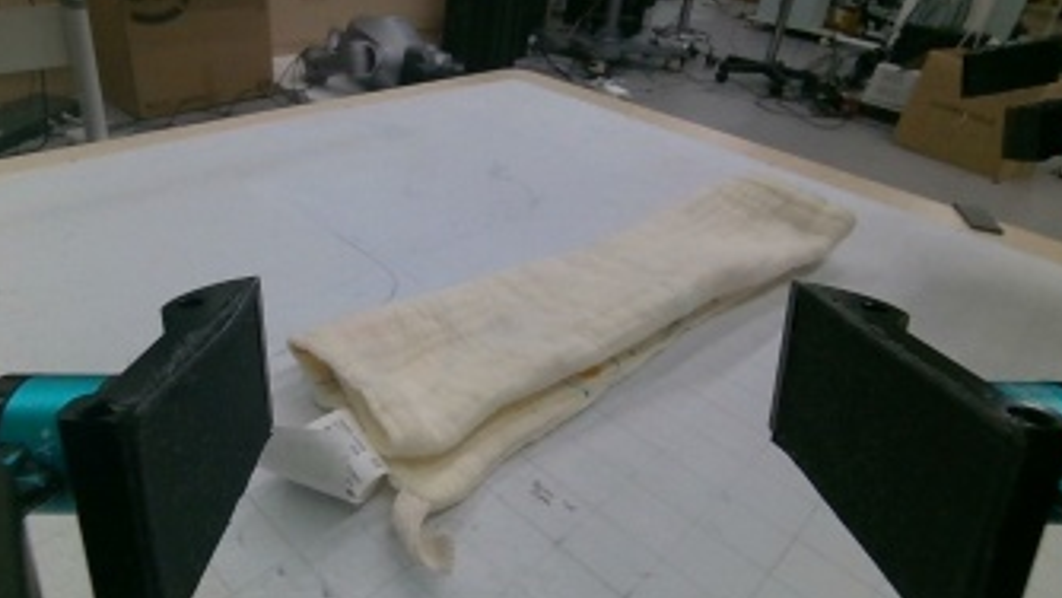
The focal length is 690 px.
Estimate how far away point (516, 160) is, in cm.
47.0
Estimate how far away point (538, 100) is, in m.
0.60
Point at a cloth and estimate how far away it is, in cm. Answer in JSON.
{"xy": [462, 367], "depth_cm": 24.7}
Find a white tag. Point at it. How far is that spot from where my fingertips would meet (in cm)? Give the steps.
Where the fingertips would meet: at (514, 332), depth: about 11.4 cm
White tag: at (322, 453), depth: about 19.4 cm
Forward = object depth - fingertip depth = 19.4 - 11.4 = 8.0 cm
Right of the fingertips: about -4.7 cm
Down from the fingertips: about 3.9 cm
Distance = sqrt(forward^2 + right^2 + down^2) = sqrt(8.0^2 + (-4.7)^2 + 3.9^2) = 10.1 cm
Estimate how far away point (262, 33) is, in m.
2.42
